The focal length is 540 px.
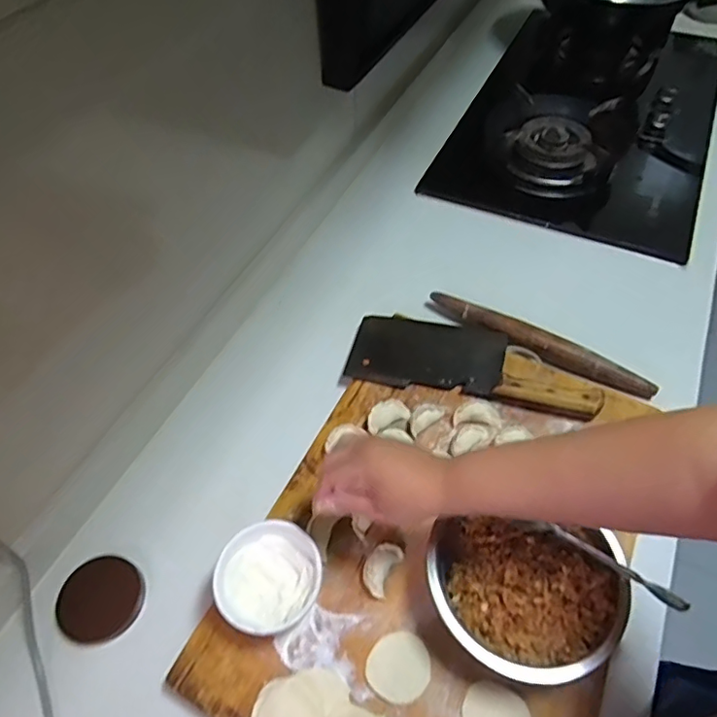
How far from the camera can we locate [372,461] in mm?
445

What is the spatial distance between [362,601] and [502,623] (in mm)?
136

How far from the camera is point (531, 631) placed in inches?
18.49

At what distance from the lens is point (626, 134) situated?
1003mm

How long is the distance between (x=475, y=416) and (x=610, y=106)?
0.68 metres

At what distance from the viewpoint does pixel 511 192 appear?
94.0 cm

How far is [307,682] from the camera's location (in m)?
0.49

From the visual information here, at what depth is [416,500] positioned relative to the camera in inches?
17.35

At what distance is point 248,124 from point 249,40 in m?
0.14

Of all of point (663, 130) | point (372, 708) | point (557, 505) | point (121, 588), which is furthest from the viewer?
point (663, 130)

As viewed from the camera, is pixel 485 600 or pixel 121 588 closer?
pixel 485 600

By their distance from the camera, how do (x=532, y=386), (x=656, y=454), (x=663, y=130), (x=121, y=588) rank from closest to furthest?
(x=656, y=454)
(x=121, y=588)
(x=532, y=386)
(x=663, y=130)

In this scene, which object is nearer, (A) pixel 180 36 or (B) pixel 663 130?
(A) pixel 180 36

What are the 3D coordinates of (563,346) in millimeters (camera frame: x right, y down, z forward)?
(267, -16, 710)

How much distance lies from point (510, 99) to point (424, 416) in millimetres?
646

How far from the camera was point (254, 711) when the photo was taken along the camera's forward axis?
471mm

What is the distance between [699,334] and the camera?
0.93 m

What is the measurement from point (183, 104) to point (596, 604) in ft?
2.78

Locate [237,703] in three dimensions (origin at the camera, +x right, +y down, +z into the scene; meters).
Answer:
(-0.107, 0.306, 0.483)

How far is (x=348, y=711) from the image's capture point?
47.8cm

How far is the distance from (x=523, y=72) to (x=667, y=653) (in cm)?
117.0

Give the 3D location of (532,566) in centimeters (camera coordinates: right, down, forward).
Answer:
(15.6, 18.6, 48.5)

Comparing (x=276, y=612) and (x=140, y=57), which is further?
(x=140, y=57)
